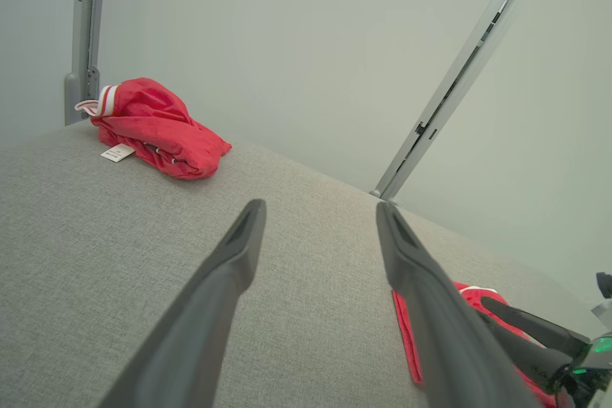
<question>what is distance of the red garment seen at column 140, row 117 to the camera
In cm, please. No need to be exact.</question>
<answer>Approximately 33 cm.</answer>
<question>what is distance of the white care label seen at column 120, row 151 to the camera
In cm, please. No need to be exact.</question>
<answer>Approximately 35 cm.</answer>
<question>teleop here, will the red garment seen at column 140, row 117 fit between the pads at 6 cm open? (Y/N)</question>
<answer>N.</answer>
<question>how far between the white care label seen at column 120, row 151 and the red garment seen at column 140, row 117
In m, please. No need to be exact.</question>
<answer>Roughly 0.05 m.</answer>
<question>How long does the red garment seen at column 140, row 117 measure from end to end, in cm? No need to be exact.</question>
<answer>I'd put the red garment seen at column 140, row 117 at 17 cm.</answer>
